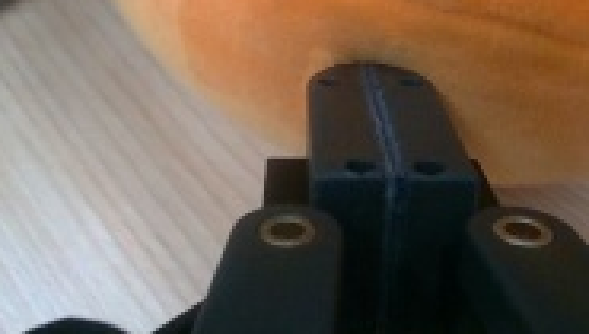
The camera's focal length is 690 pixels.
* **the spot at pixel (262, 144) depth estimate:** 178 mm
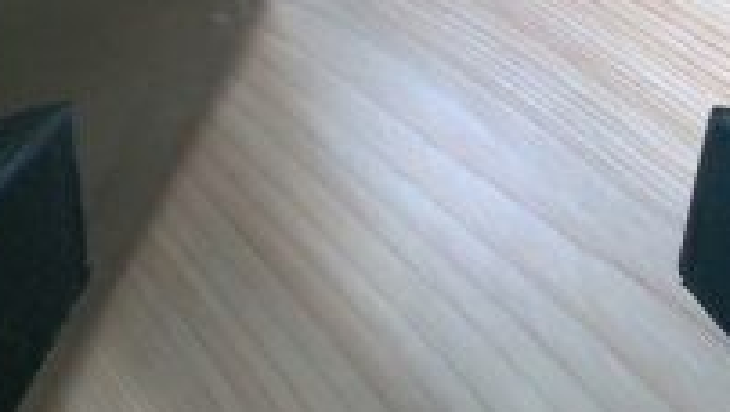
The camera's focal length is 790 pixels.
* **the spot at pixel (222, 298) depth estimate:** 162 mm
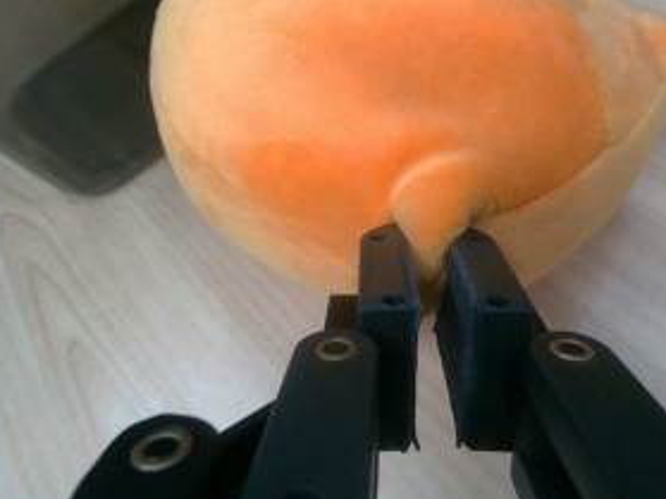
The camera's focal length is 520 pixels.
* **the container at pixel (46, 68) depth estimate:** 193 mm
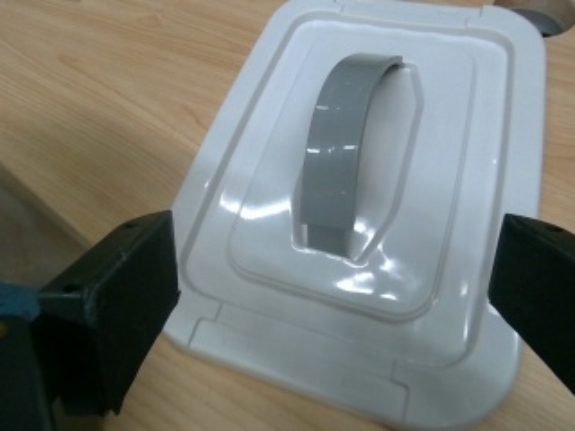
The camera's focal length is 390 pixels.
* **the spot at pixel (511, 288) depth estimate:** 91 mm
